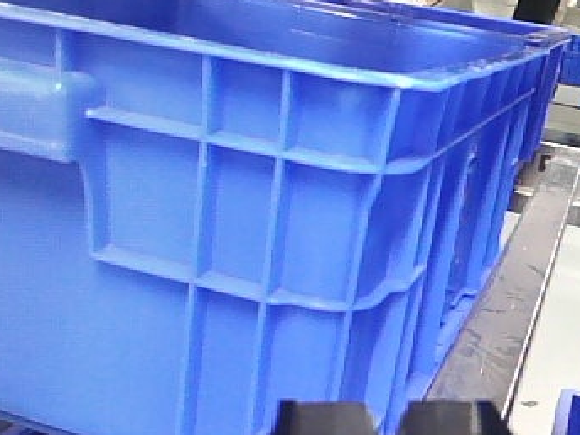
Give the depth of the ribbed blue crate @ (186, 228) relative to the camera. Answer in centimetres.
~27.8 cm
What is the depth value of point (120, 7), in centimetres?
~62.5 cm
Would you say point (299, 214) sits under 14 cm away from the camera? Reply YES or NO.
NO
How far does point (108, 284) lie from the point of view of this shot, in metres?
~0.298 m
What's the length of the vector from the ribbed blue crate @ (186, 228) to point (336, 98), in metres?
~0.069 m
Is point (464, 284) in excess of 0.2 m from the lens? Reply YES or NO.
YES
